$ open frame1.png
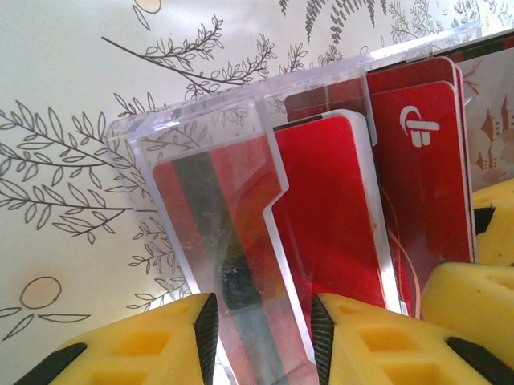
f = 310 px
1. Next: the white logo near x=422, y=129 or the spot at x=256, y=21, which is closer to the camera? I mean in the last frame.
the white logo near x=422, y=129
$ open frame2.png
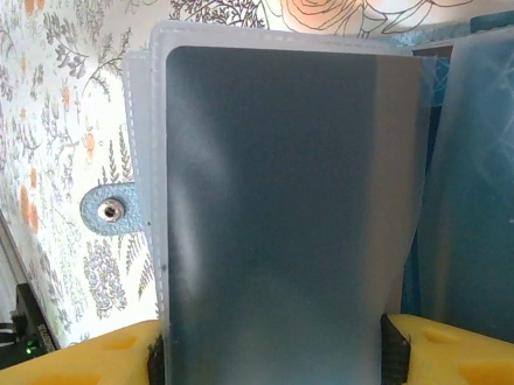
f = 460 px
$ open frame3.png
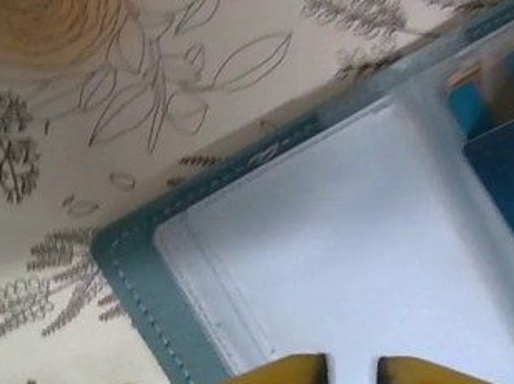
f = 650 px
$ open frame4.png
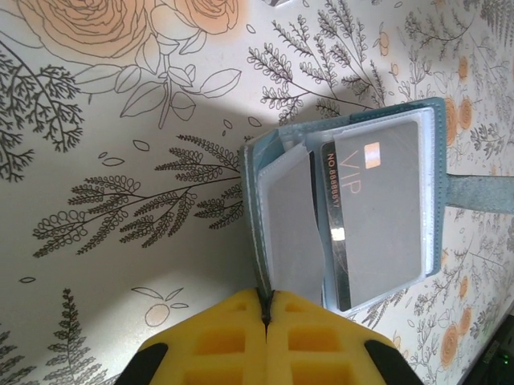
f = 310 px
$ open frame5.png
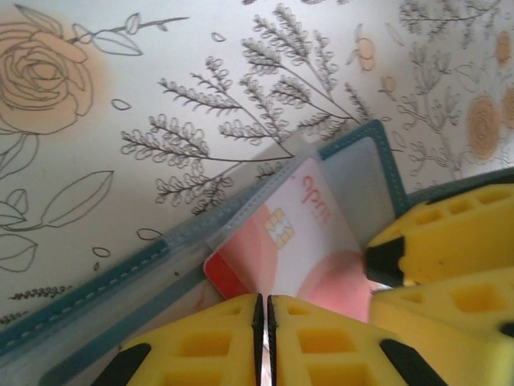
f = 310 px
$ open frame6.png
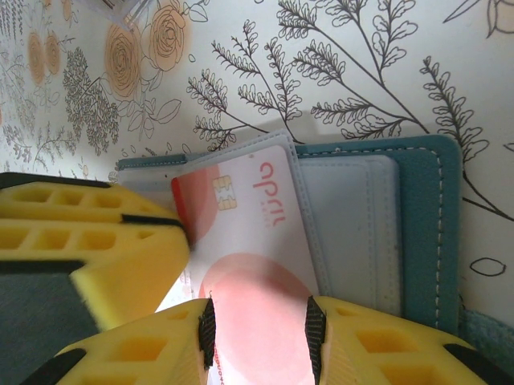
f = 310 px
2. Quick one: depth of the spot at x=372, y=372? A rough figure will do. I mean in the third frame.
157 mm
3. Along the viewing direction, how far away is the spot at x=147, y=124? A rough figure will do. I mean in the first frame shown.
95 mm
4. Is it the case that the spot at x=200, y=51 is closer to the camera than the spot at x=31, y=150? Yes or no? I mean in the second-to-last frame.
no
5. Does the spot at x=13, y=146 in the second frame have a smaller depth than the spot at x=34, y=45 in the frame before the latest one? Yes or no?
no
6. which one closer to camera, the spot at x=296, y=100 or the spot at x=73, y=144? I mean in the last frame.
the spot at x=296, y=100
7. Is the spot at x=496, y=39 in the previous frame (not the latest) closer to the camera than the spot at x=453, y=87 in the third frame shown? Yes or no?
no
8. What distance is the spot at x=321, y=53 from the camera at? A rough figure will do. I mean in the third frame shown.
151 mm
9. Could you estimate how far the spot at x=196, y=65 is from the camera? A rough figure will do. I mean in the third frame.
148 mm
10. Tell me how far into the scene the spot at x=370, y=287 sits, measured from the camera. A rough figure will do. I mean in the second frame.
89 mm
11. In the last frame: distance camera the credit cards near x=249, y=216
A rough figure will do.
102 mm
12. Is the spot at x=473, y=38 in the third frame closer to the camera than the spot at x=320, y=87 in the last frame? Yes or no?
no
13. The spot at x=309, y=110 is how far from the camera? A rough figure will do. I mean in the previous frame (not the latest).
119 mm
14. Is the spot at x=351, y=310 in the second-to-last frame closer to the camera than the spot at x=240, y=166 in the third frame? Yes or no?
yes
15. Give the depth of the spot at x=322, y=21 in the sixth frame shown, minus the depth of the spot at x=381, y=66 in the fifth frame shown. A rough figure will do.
-52 mm
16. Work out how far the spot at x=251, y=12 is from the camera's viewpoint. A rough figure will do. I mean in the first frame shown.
122 mm
